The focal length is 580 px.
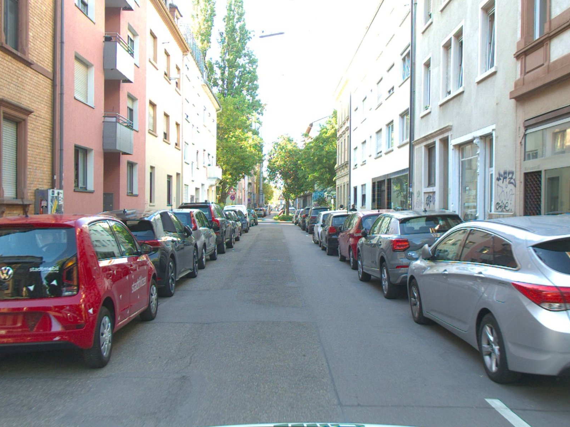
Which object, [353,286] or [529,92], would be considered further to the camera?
[529,92]

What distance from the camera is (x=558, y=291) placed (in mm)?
4705

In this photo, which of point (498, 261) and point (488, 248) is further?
point (488, 248)

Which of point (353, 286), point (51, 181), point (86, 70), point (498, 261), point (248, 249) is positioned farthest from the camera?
point (248, 249)

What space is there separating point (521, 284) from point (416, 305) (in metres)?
3.39

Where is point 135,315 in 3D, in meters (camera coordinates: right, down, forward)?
(-1.79, 1.17, 6.92)

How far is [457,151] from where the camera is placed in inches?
734

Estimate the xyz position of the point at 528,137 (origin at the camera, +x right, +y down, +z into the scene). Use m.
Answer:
(5.64, -1.68, 13.27)

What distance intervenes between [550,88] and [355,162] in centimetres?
3091

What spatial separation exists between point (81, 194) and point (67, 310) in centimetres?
1378

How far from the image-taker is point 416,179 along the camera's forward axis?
23.7 metres

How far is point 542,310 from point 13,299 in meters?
4.64

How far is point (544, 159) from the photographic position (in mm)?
12364

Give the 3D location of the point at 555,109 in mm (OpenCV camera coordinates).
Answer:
(5625, -2073, 11907)

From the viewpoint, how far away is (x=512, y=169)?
46.2ft

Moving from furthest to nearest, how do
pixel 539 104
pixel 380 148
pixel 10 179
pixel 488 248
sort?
pixel 380 148 > pixel 10 179 > pixel 539 104 > pixel 488 248

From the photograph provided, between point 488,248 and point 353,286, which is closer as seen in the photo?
point 488,248

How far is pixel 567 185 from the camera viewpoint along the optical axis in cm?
1208

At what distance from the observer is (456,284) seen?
660 cm

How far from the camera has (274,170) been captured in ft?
241

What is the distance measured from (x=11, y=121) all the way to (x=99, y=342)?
1012 centimetres

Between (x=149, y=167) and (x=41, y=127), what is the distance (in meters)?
12.7

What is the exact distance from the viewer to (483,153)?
16.3m
